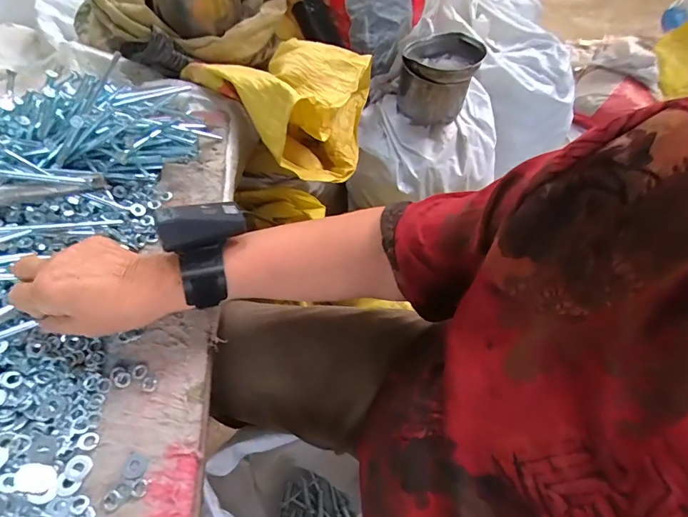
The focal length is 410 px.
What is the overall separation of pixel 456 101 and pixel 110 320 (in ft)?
2.275

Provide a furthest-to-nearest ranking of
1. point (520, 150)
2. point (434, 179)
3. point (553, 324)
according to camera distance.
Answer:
point (520, 150)
point (434, 179)
point (553, 324)

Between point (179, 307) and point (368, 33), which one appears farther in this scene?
point (368, 33)

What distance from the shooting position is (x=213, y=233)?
0.344 metres

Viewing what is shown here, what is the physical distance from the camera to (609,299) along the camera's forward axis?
0.215 metres

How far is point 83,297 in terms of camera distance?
324mm

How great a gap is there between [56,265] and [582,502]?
15.29 inches

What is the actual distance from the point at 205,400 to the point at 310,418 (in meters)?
0.122

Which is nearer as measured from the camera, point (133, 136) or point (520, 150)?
point (133, 136)

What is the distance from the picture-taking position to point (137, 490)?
32.2cm

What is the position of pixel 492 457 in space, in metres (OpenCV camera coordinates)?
(0.086, 0.116, 0.237)

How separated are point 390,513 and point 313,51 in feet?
2.051

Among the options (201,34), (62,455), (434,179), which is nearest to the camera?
(62,455)

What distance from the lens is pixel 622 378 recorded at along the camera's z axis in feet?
0.638

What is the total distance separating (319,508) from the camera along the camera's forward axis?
0.751 meters

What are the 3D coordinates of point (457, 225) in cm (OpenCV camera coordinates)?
(8.4, -2.5, 30.1)

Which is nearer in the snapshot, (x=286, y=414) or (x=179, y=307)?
(x=179, y=307)

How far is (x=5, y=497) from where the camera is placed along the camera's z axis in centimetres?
30.1

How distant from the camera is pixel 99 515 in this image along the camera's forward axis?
1.027 ft

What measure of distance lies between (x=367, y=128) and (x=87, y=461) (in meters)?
0.693

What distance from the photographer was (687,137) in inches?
7.73

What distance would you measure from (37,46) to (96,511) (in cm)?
100.5

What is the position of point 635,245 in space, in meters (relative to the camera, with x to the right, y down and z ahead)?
(0.148, -0.007, 0.206)
